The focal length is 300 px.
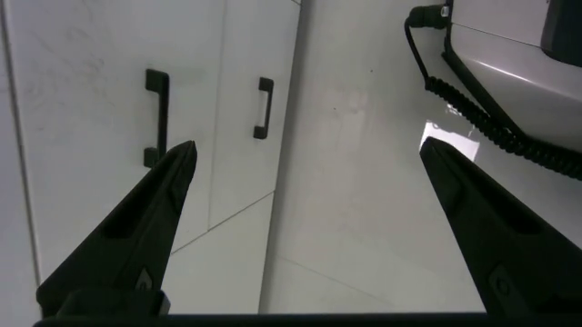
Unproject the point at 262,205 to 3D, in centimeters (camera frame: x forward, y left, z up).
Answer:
(57.0, 5.4, -7.5)

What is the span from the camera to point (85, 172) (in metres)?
0.274

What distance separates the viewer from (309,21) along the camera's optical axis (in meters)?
0.588

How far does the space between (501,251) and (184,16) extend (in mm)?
348

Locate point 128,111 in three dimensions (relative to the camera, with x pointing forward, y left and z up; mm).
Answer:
(293, 160, 55)

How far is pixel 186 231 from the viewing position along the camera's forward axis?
1.349 ft

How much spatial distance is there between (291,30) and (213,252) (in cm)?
38.7

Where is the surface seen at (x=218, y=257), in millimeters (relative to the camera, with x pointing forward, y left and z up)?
(488, 118, -149)

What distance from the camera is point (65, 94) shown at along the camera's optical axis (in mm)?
243

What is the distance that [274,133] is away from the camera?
542 millimetres

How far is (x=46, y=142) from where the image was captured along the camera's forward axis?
24.2 centimetres

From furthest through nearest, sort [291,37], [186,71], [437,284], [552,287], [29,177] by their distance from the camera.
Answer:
[437,284] → [291,37] → [186,71] → [29,177] → [552,287]

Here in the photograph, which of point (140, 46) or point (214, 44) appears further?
point (214, 44)

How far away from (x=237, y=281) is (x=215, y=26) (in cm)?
43.3

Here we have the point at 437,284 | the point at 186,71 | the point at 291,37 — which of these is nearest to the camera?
the point at 186,71

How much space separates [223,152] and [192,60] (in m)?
0.135

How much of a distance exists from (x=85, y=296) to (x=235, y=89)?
1.252 ft

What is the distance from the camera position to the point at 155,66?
0.305 metres

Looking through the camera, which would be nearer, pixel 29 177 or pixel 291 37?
pixel 29 177

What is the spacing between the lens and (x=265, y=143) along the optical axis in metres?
0.526

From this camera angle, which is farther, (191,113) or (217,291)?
(217,291)

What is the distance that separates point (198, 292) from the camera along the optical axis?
1.529 feet

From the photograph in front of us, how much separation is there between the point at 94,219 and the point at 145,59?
0.166m
